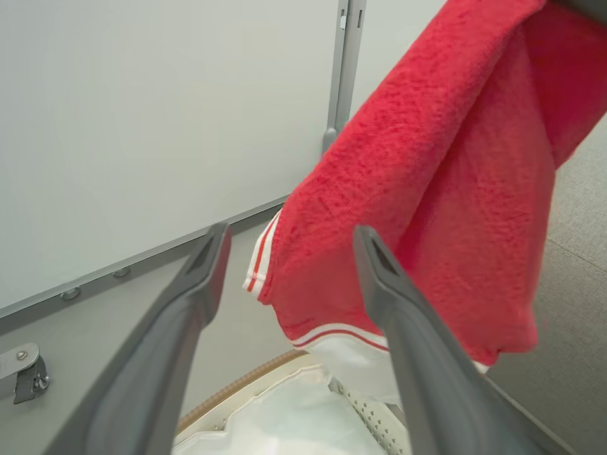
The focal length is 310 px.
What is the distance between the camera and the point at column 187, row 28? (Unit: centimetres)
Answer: 45.6 cm or so.
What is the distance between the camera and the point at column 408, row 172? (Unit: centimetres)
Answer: 15.2 cm or so.
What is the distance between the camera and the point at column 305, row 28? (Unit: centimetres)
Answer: 59.1 cm or so.
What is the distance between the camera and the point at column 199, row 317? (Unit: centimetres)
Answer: 7.5 cm or so.
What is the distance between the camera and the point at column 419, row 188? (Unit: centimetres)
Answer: 16.1 cm or so.
